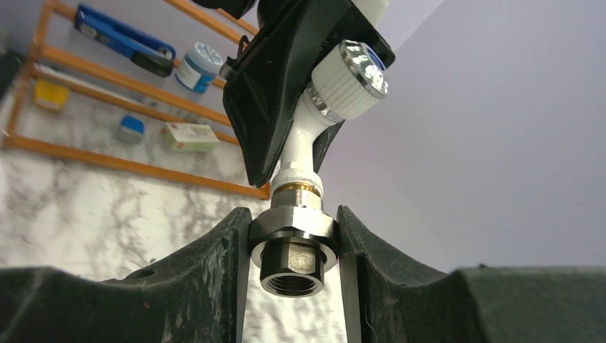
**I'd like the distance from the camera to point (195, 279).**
7.2 centimeters

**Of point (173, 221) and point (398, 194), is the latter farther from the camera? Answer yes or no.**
yes

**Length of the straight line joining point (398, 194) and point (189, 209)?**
47.8 centimeters

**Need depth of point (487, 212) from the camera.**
60.5 centimeters

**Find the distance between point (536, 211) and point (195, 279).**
64.8 centimeters

